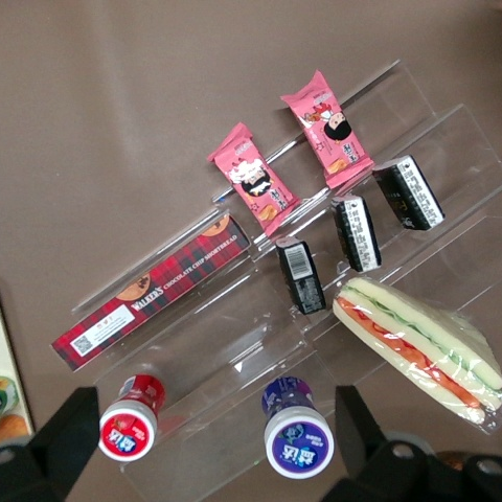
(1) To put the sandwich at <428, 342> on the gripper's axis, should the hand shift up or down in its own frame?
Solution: It's down in the gripper's frame.
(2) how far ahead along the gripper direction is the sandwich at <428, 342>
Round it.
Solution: Estimated 17 cm.
